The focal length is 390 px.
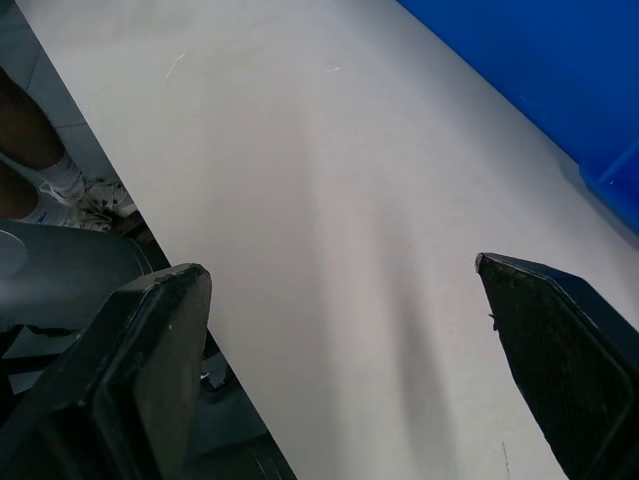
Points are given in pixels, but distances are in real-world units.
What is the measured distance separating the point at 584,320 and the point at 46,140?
1.02 m

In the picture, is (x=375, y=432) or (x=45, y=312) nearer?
(x=375, y=432)

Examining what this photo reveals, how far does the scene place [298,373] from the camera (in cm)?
16.6

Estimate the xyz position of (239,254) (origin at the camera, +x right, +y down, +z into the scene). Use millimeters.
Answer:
(-39, 9, 191)

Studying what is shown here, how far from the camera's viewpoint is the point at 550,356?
71 mm

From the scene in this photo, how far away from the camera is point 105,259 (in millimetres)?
316

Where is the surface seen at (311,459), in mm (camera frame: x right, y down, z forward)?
(-3, 88, 152)

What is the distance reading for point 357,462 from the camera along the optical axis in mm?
150

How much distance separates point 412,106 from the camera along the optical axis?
0.682 ft

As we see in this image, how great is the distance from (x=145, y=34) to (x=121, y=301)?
0.820 ft

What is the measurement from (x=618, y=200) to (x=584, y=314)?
140 mm

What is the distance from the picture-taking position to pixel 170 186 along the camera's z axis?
0.21 meters

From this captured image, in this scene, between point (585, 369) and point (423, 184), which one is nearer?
point (585, 369)

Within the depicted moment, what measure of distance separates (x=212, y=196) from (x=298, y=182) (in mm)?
46

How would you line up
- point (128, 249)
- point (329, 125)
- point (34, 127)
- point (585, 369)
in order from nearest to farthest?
point (585, 369), point (329, 125), point (128, 249), point (34, 127)

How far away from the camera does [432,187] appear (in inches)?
7.45

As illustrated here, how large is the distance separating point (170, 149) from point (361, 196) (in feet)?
0.37

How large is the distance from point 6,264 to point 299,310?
22.0cm

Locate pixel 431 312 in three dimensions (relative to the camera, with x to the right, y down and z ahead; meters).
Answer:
(0.049, 0.033, 0.168)

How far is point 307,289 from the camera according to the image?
18.0 centimetres

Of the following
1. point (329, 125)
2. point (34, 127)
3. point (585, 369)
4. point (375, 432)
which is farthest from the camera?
point (34, 127)

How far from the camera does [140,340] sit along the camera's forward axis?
61mm

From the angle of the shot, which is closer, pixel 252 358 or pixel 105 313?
pixel 105 313
